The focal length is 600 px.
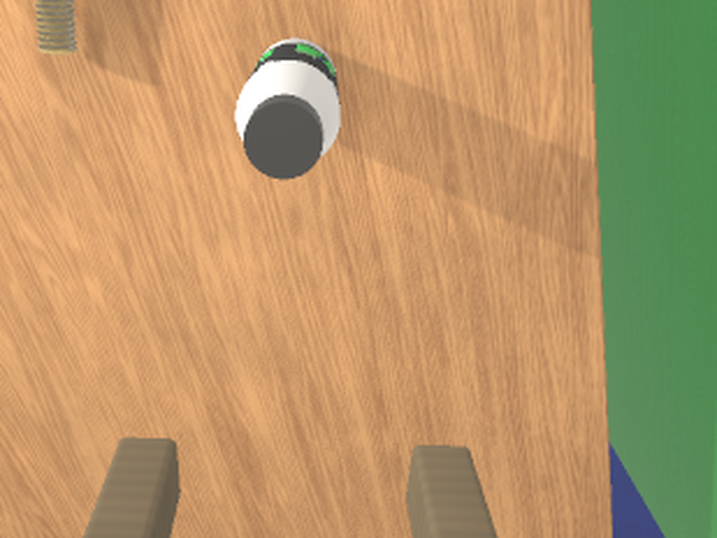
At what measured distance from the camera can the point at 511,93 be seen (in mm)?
332

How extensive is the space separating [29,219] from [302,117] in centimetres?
22.7

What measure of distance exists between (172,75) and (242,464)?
28.7 centimetres

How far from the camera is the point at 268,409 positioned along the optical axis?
43.0cm

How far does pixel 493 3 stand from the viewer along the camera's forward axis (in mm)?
309

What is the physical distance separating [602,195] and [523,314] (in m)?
0.303

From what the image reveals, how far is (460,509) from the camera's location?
3.93 inches

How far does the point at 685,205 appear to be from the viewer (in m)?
0.484

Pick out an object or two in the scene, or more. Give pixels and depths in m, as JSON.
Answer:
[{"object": "bottle", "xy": [286, 117], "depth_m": 0.217}]

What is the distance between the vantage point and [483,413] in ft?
1.445

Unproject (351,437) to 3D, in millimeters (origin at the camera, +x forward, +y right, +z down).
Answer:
(446, -6, 120)

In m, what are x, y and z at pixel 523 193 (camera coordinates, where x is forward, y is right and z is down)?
(0.361, 0.095, -0.045)

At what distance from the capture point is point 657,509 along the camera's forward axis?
703 millimetres

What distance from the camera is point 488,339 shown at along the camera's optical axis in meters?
0.410
